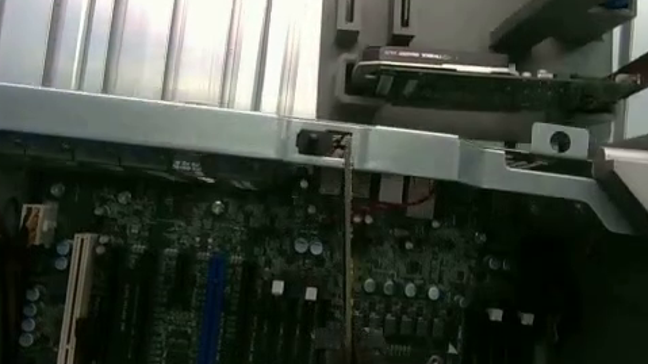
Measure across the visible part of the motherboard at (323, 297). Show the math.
Actual size ≈ 30.6 cm
Opposite edges: (22, 320), (511, 284)
Size in pixels = √((511 − 22)² + (320 − 284)²) = 490 px
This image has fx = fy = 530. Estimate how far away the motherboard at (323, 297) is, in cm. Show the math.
Distance = focal length × actual size ÷ size in pixels = 530 × 30.6 ÷ 490 = 33.1 cm
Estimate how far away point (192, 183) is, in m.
0.338
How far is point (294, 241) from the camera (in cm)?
34.0
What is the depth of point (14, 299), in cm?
31.7
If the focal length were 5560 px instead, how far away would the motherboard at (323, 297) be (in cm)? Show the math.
Distance = focal length × actual size ÷ size in pixels = 5560 × 30.6 ÷ 490 = 347.2 cm
